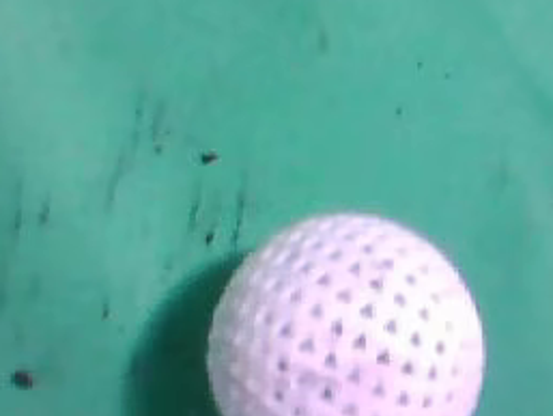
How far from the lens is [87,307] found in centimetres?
17.9

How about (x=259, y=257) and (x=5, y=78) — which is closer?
(x=259, y=257)

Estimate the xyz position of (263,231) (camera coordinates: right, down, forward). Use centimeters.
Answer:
(-0.2, 0.4, 18.0)

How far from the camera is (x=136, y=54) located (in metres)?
0.179

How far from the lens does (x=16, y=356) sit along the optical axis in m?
0.179

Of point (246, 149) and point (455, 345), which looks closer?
point (455, 345)

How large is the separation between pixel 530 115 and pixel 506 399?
4.9 centimetres

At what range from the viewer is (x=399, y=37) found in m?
0.179

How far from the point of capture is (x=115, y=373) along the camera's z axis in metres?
0.179

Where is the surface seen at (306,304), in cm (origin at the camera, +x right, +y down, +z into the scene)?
(0.4, 1.3, 14.4)

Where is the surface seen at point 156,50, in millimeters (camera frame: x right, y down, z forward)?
(-20, -27, 179)

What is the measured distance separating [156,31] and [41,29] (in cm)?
1.9

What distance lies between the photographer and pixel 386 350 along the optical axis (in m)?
0.142

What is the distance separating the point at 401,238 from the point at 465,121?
3.7 cm

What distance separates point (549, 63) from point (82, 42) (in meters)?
0.080

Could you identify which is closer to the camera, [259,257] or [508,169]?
[259,257]

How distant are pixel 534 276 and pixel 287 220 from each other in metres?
0.043

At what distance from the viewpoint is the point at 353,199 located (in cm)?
17.9

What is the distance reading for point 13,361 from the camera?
0.179 metres

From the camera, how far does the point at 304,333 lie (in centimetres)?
14.2
